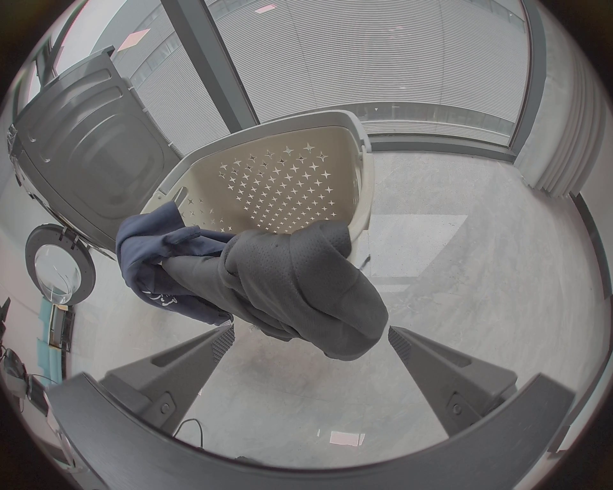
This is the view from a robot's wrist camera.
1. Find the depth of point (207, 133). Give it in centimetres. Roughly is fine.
74 centimetres, roughly.
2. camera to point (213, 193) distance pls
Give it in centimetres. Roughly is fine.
Depth: 37 centimetres.
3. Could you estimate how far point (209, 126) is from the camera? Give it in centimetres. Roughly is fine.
About 71 centimetres.
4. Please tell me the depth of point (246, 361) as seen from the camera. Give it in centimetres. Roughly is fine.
I'd say 37 centimetres.
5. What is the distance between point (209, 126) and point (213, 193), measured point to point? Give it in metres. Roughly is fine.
That's roughly 0.68 metres.
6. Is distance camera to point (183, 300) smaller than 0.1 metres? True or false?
False.
